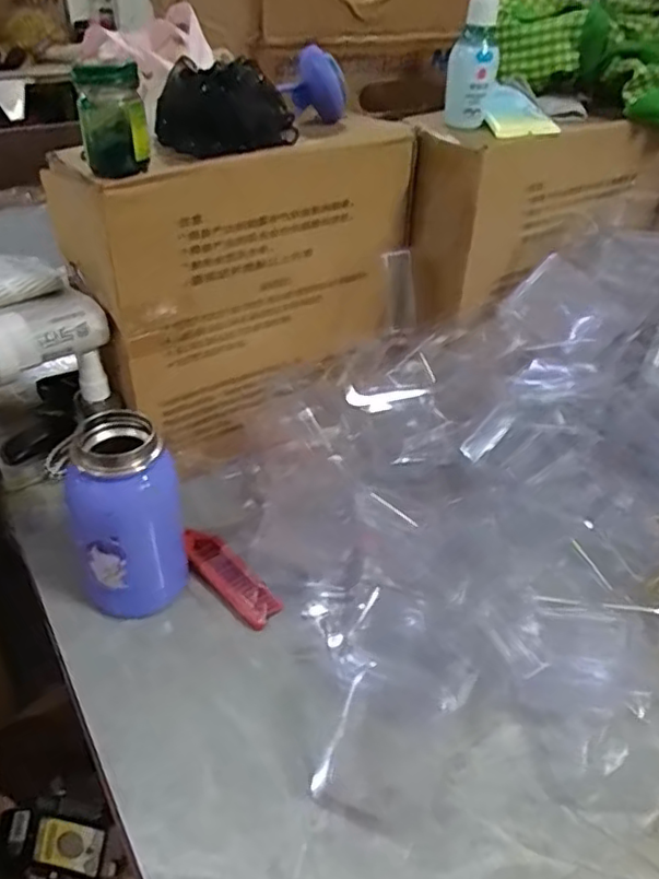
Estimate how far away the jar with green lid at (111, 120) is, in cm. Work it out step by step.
Endpoints: (103, 62), (122, 178)
Actual size ≈ 7.7 cm
Size in the image = √((122 - 103)² + (178 - 62)²) = 118 px
Focal length ≈ 680 px
Depth = focal length × actual size / size in the image = 680 × 7.7 / 118 = 44.4 cm
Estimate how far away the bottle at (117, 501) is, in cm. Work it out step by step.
Endpoints: (112, 409), (136, 618)
Actual size ≈ 14.7 cm
Size in the image = √((136 - 112)² + (618 - 409)²) = 210 px
Depth = focal length × actual size / size in the image = 680 × 14.7 / 210 = 47.6 cm
